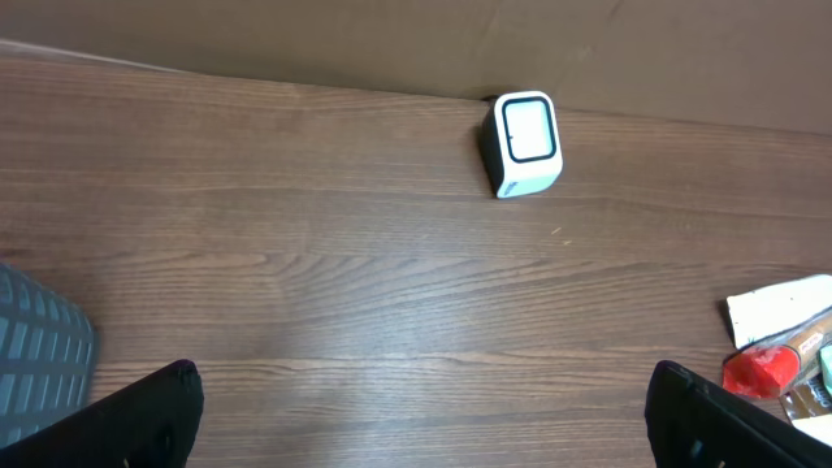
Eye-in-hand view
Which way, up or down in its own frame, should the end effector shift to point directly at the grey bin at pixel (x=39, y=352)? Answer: Down
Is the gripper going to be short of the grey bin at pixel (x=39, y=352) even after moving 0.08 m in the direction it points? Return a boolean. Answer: True
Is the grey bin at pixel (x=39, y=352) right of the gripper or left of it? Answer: left
